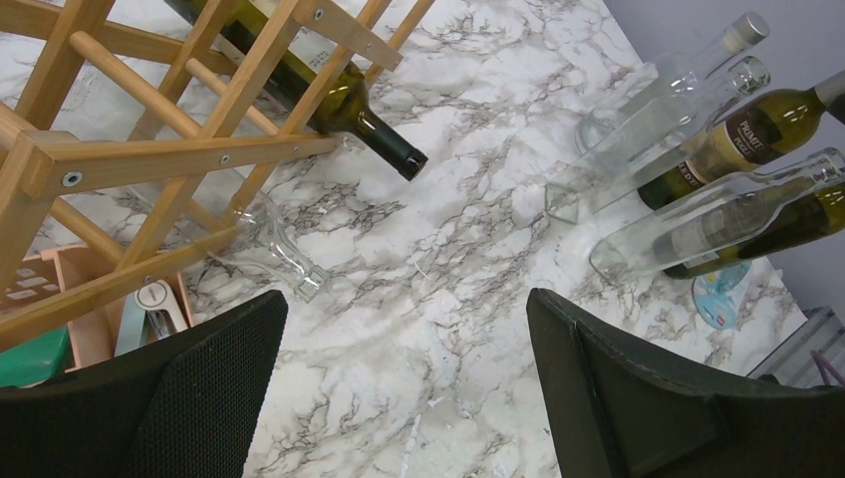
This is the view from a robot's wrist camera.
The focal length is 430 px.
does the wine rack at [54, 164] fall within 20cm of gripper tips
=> Yes.
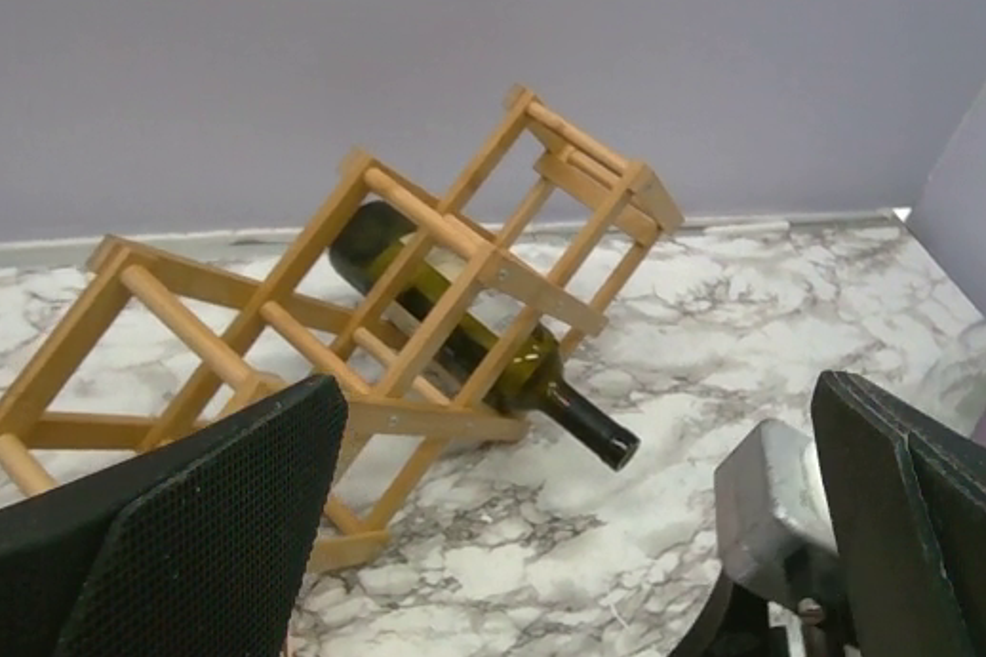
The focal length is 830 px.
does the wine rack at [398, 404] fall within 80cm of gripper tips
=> Yes.
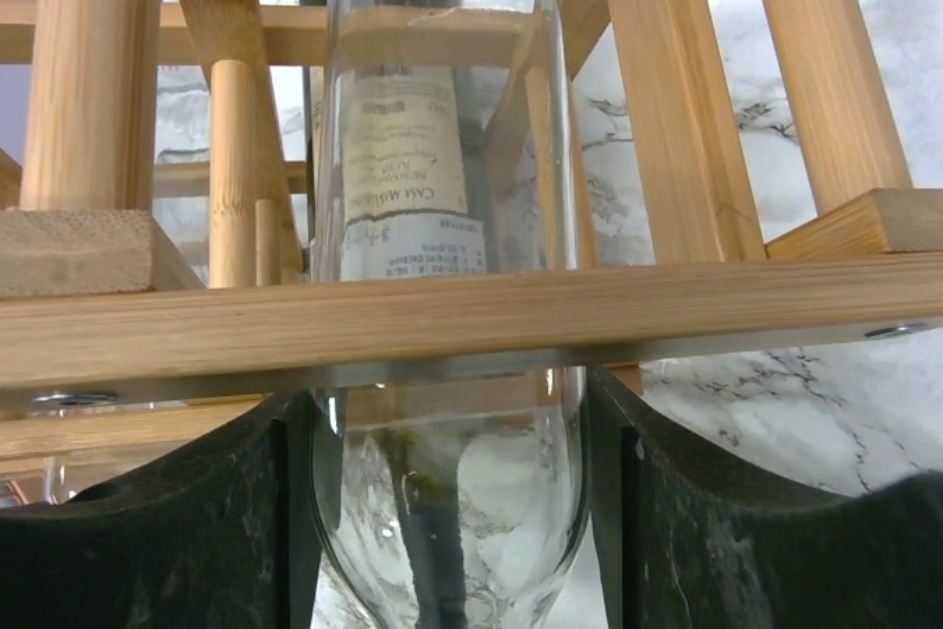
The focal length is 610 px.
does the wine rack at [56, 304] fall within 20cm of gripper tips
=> Yes.
